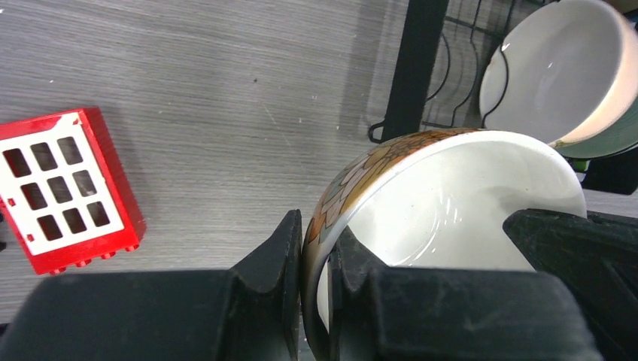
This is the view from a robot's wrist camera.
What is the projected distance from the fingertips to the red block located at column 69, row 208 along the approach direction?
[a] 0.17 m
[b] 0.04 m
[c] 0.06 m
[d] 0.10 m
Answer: b
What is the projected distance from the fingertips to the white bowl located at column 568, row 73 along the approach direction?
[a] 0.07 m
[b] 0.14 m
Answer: b
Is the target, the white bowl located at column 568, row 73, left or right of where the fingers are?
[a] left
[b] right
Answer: b
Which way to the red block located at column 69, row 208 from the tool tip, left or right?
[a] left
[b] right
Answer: a
